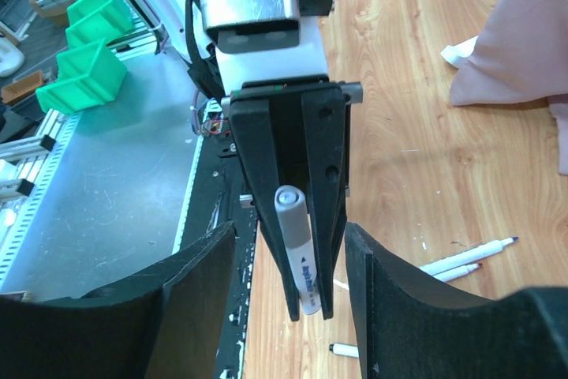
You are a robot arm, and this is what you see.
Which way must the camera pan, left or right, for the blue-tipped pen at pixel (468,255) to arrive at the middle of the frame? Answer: right
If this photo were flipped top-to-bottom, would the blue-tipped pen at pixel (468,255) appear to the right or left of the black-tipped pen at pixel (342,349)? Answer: right
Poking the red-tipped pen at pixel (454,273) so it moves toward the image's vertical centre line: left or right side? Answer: right
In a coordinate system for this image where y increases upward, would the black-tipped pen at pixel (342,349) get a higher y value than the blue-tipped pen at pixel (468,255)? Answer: no
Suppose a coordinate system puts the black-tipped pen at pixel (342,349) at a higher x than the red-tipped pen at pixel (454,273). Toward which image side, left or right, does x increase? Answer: left
